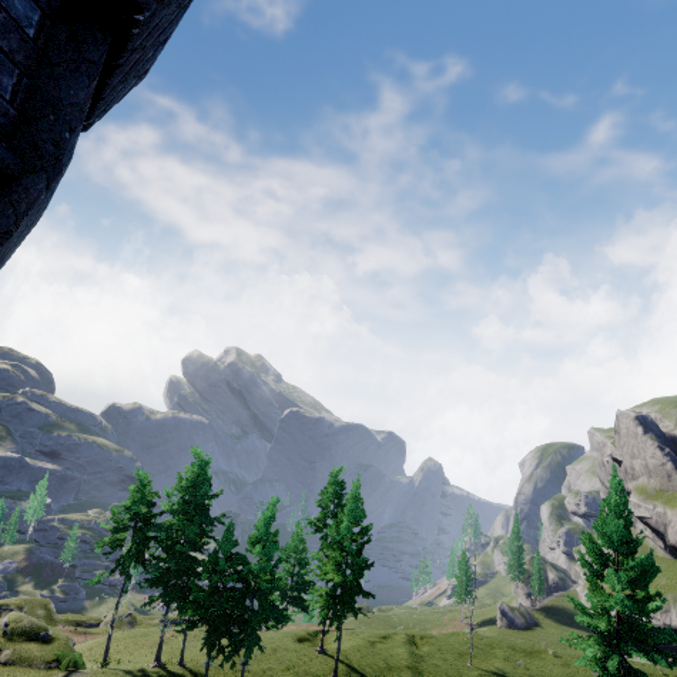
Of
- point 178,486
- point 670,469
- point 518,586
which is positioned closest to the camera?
point 178,486

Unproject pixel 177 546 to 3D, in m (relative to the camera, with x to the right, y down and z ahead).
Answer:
(-10.69, 13.82, 32.14)

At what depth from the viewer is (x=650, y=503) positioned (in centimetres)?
6598

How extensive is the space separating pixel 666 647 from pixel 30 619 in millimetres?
55425

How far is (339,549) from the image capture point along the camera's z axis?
35653 millimetres

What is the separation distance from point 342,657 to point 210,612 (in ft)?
46.1

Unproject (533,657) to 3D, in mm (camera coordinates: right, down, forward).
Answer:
(17101, 27508, 40688)

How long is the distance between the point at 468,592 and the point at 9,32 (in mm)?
91167

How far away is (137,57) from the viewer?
2548mm

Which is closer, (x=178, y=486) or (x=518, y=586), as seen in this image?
(x=178, y=486)

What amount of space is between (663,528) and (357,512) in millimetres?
55716

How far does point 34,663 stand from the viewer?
30.2 m

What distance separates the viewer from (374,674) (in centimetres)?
3484

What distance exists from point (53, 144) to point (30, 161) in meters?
0.12

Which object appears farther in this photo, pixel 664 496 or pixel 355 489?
pixel 664 496

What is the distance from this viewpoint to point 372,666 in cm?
3595

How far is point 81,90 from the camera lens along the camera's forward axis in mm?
2014

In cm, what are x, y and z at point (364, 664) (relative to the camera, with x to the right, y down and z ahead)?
(209, 2442, 3597)

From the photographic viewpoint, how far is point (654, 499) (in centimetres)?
6647

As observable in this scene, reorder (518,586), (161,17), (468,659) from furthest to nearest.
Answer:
(518,586)
(468,659)
(161,17)

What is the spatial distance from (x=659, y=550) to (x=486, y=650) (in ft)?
164

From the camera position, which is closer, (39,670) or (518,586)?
(39,670)

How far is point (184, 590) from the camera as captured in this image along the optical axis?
33.0m
